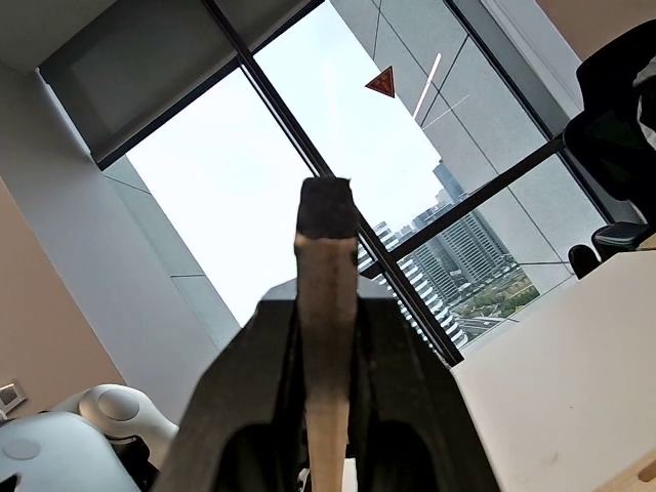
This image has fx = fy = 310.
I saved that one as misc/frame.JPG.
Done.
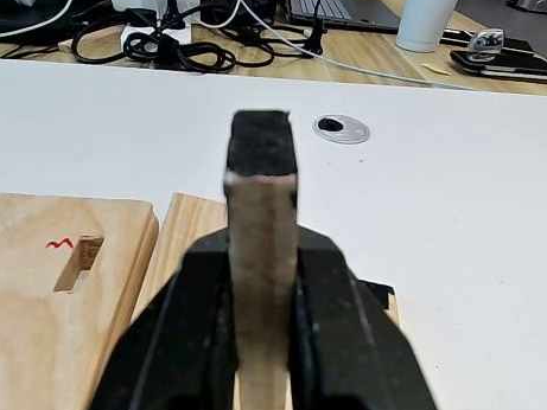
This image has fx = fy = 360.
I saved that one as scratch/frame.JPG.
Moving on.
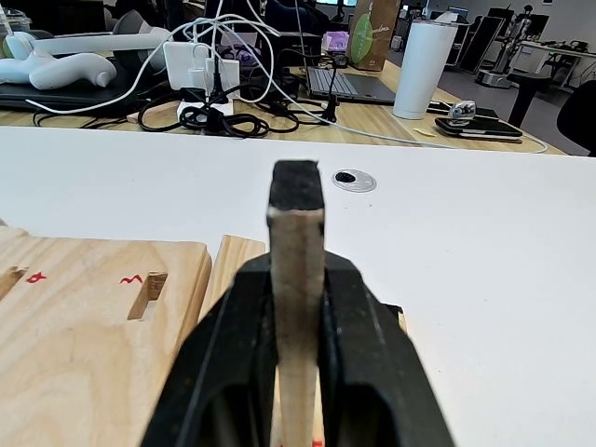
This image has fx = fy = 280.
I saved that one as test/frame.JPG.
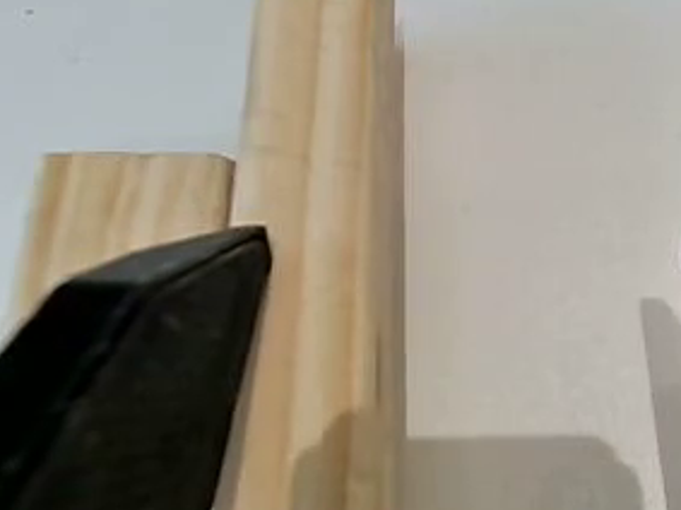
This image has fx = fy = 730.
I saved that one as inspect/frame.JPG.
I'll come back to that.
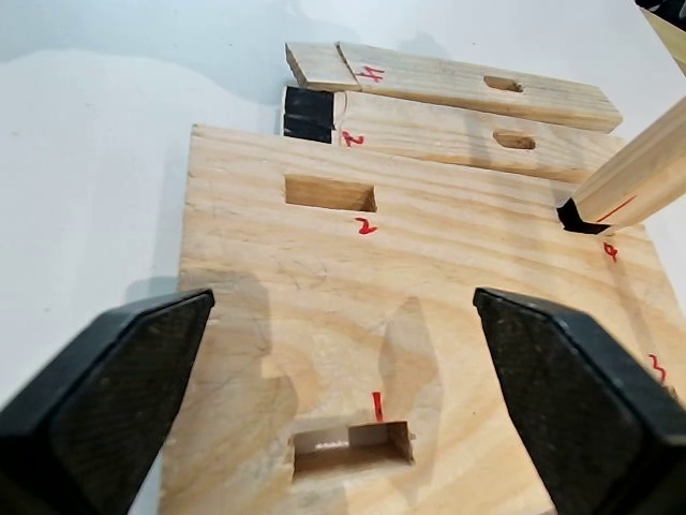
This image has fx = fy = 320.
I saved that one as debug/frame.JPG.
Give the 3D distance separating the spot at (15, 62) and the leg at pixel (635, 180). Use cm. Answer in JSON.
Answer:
{"value_cm": 27}
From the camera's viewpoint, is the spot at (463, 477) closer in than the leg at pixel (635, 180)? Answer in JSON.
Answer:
{"value": true}
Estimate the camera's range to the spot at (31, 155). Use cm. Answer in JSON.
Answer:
{"value_cm": 13}
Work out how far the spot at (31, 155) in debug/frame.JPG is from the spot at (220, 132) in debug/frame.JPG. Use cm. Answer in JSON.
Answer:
{"value_cm": 7}
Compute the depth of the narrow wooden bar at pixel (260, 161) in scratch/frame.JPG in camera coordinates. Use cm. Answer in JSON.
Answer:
{"value_cm": 7}
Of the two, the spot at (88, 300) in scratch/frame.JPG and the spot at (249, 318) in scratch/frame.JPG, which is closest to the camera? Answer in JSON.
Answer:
{"value": "spot at (249, 318) in scratch/frame.JPG"}
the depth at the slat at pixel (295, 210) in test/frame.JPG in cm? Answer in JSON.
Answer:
{"value_cm": 6}
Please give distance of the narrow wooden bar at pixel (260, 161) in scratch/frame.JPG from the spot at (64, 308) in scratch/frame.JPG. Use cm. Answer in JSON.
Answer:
{"value_cm": 14}
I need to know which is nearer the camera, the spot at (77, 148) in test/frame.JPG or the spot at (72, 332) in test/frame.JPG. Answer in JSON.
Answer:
{"value": "spot at (72, 332) in test/frame.JPG"}
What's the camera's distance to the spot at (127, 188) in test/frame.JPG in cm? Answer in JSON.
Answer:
{"value_cm": 31}
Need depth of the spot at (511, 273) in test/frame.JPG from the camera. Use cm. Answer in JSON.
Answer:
{"value_cm": 25}
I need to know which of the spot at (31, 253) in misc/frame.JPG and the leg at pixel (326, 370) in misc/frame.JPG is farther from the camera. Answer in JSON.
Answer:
{"value": "spot at (31, 253) in misc/frame.JPG"}
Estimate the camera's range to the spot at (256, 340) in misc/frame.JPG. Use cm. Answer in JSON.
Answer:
{"value_cm": 7}
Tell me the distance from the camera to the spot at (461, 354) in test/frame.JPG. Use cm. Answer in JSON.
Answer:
{"value_cm": 19}
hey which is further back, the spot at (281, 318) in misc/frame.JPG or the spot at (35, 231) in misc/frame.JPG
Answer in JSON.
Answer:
{"value": "spot at (35, 231) in misc/frame.JPG"}
